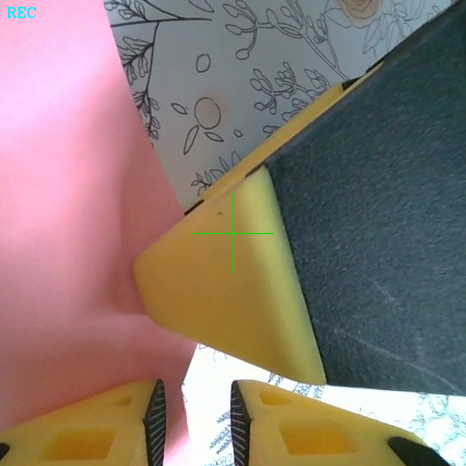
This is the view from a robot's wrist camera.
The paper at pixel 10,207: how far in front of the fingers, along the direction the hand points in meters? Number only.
0.009
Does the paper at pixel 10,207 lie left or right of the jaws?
left
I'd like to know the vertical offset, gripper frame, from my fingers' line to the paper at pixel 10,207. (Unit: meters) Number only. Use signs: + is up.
+0.043
